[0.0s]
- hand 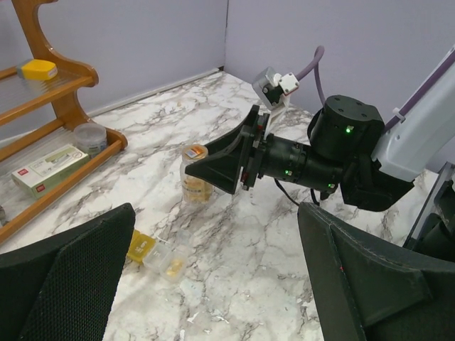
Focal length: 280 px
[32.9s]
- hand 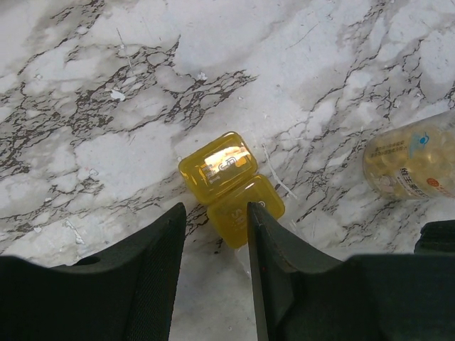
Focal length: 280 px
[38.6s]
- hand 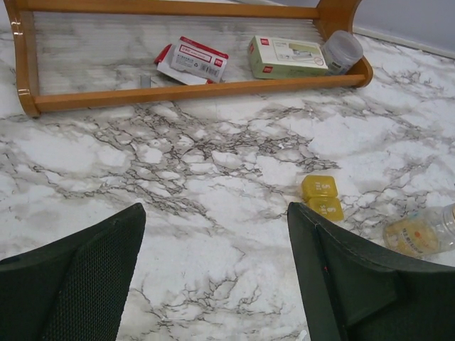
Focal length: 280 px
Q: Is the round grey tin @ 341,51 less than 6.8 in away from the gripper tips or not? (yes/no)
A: no
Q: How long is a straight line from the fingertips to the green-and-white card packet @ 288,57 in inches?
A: 13.3 in
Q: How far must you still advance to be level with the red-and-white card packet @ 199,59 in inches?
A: 10.4 in
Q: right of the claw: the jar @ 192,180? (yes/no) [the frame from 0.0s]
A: no
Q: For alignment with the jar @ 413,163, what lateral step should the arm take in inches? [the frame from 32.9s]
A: 4.4 in right
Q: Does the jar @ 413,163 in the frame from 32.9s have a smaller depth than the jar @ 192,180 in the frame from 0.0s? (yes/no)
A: yes
